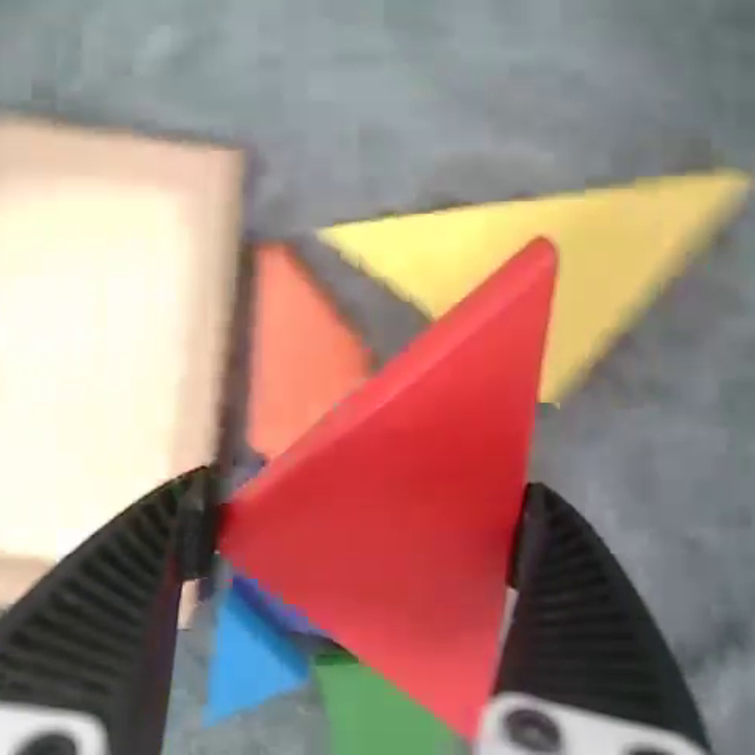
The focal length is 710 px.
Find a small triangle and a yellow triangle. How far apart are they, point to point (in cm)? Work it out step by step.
Small triangle: pixel (257, 664), depth ~ 19.1 cm
Yellow triangle: pixel (623, 239), depth ~ 16.8 cm
Offset across the image ~ 13.9 cm
Depth offset = 19.1 - 16.8 = 2.3 cm
Straight-line distance = sqrt(offset across the image**2 + depth offset**2) = sqrt(13.9**2 + 2.3**2) = 14.1 cm
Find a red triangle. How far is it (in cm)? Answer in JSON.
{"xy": [379, 526], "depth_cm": 11.8}
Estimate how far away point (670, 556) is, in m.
0.194
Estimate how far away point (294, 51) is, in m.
0.165
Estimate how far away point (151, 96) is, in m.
0.167
